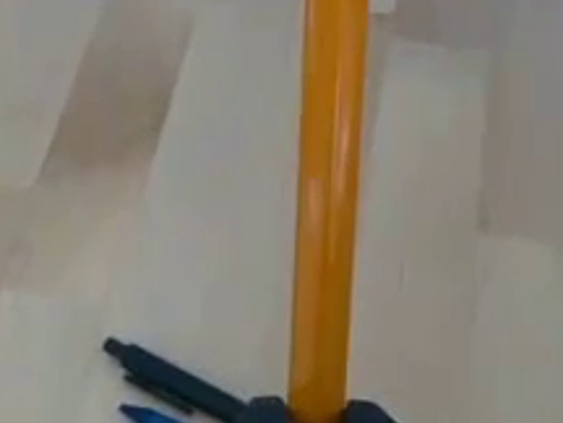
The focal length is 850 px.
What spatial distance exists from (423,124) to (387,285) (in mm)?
84

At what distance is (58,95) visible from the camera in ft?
1.285

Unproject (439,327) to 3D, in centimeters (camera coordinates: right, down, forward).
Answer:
(6.0, 4.5, 32.5)

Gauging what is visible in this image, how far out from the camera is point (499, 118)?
38.1 centimetres

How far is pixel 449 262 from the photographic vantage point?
0.340 m

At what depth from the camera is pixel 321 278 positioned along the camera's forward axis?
0.097 metres

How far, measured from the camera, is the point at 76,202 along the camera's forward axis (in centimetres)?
35.9

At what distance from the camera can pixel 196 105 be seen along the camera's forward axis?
1.272 ft

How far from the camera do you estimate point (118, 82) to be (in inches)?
15.56

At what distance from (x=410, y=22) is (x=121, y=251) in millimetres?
179

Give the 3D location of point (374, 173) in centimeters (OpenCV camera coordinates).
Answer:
(3.9, -1.5, 36.5)

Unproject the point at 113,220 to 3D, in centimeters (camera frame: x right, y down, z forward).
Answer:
(-7.1, 0.4, 35.3)

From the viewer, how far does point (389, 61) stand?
0.400 metres

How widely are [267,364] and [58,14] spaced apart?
0.212 meters

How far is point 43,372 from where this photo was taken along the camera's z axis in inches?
12.40

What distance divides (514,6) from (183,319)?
224 millimetres

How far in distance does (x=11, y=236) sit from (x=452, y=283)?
0.181 meters

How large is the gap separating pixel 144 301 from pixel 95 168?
71mm
